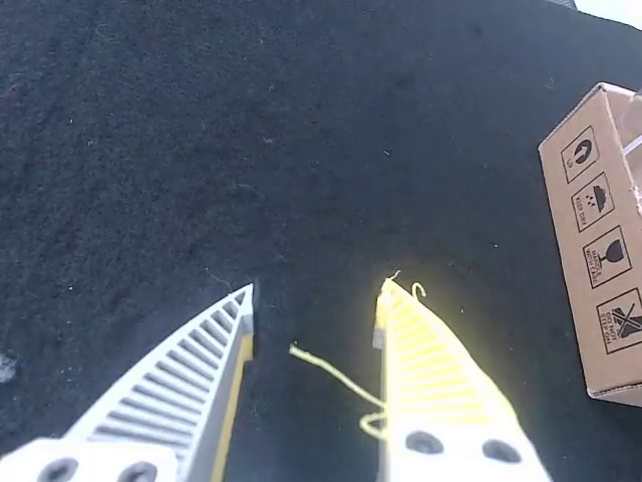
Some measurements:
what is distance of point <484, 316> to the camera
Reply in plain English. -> That's 217 millimetres.
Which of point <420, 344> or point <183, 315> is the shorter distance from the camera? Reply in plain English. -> Point <420, 344> is closer.
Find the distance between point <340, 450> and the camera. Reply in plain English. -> Somewhere near 175 millimetres.
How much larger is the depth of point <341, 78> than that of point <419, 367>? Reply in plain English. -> by 180 millimetres
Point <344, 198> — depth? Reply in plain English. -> That's 235 millimetres.
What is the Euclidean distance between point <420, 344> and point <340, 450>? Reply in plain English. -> Roughly 87 millimetres.
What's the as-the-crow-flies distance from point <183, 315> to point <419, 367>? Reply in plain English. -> That's roughly 114 millimetres.
